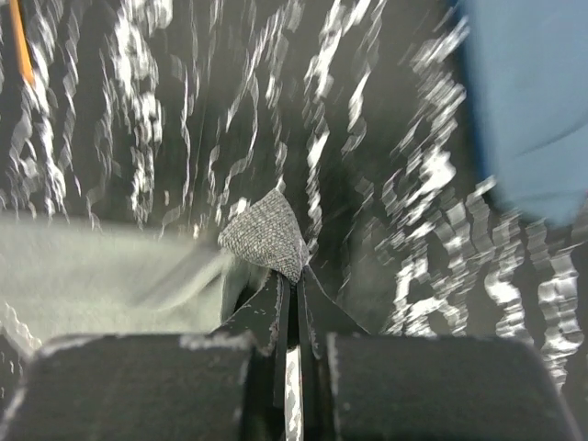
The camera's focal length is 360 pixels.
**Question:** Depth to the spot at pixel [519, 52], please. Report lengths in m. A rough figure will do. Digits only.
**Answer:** 0.33

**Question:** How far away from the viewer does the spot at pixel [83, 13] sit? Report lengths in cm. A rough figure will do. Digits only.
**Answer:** 39

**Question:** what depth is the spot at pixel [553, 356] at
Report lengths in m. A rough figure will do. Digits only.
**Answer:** 0.36

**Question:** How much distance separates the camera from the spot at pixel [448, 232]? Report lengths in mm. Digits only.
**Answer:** 366

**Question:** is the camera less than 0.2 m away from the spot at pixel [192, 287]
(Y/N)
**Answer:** N

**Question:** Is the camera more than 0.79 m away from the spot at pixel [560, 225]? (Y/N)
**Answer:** N

